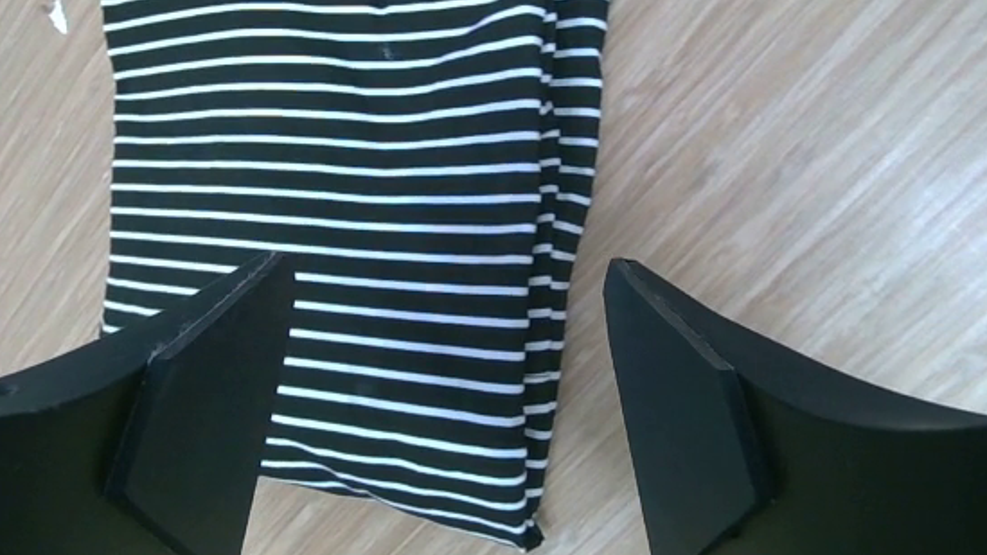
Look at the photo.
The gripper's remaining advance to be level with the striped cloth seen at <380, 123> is 0.089 m.
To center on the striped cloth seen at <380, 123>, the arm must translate left.
